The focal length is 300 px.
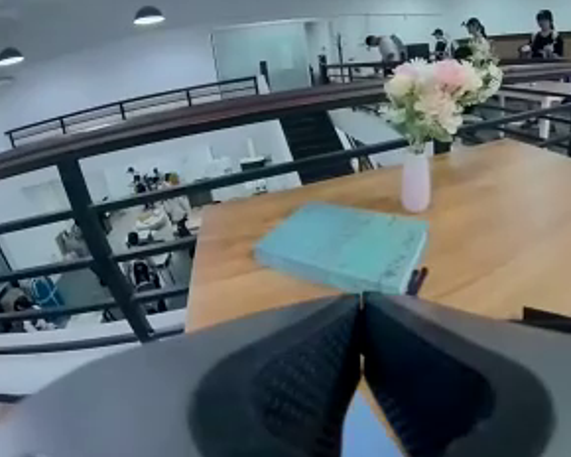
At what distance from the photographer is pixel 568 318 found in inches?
10.18

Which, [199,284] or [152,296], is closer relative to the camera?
[199,284]

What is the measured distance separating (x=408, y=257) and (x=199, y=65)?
5.44 m

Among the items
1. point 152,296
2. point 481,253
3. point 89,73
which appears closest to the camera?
point 481,253

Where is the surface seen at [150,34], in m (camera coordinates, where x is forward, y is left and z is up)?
(4.233, 2.423, 3.047)

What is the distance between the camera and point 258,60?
499.2cm

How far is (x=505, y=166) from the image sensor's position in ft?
2.05

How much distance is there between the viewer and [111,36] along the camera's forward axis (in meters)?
4.09

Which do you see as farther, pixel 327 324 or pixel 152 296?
pixel 152 296

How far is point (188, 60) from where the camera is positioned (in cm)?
461.7

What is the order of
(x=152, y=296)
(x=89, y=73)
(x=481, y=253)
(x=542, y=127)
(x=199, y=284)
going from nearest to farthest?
1. (x=481, y=253)
2. (x=199, y=284)
3. (x=152, y=296)
4. (x=542, y=127)
5. (x=89, y=73)

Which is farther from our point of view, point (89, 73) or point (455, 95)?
point (89, 73)

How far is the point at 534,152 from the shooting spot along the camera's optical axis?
2.137ft

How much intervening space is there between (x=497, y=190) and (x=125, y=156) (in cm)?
521.7

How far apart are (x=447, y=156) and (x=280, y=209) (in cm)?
50.6

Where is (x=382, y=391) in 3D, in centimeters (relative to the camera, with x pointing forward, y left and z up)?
(10.7, -3.4, -6.3)

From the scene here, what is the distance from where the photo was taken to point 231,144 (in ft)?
15.41

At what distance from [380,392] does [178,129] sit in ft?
2.72

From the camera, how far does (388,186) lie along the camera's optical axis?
2.175 feet

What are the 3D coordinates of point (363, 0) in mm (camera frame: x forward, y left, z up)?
(4360, -1308, 4235)

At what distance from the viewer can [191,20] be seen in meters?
4.26

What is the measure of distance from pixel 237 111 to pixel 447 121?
590mm

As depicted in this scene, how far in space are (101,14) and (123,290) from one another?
5.20 meters
